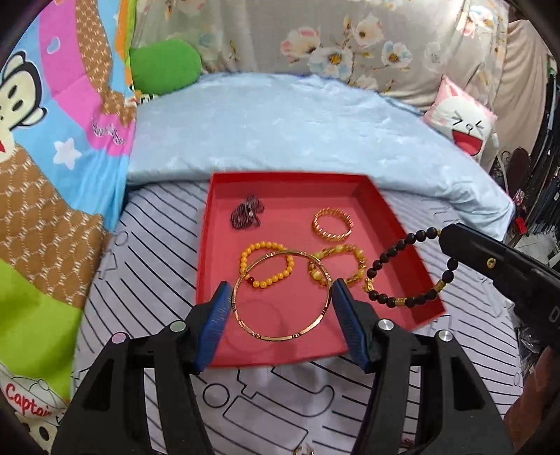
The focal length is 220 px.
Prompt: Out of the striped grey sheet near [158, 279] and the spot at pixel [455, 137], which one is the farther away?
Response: spot at pixel [455, 137]

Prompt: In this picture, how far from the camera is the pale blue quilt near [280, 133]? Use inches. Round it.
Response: 16

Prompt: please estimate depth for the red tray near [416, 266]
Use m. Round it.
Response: 0.22

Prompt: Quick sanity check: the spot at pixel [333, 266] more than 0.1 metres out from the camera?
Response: yes

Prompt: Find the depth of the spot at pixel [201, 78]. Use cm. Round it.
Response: 75

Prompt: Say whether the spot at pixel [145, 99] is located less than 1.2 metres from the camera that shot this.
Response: yes

